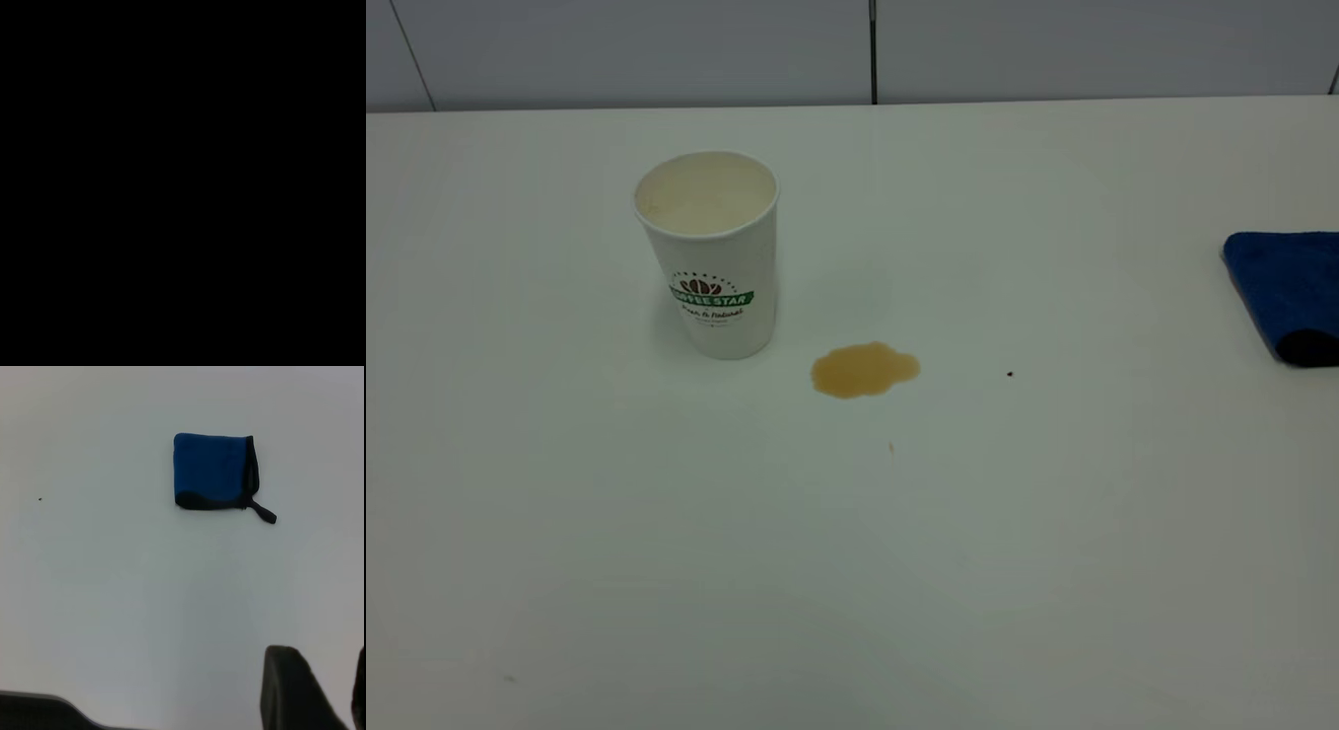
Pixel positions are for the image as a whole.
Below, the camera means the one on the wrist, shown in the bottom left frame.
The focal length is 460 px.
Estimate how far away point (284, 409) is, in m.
0.681
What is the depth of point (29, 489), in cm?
59.8
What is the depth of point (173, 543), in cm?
55.7
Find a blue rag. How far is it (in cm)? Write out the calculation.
Pixel: (213, 470)
Edges: (173, 475), (258, 479)
Apparent size = √((258 − 173)² + (479 − 475)²) = 85 px
Real size ≈ 11.0 cm
Distance from the camera = focal length × real size ÷ apparent size = 460 × 11.0 ÷ 85 = 59.5 cm
